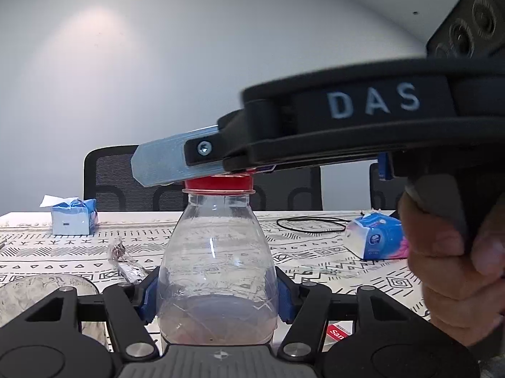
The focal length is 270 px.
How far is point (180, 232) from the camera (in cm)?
11.1
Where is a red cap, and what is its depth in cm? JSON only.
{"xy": [217, 183], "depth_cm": 10.5}
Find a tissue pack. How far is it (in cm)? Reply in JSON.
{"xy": [378, 236], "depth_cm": 46.0}
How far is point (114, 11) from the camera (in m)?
1.430
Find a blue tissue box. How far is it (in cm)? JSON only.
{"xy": [72, 218], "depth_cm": 57.4}
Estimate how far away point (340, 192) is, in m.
1.961
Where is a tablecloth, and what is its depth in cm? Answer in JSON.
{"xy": [19, 254], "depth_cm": 41.6}
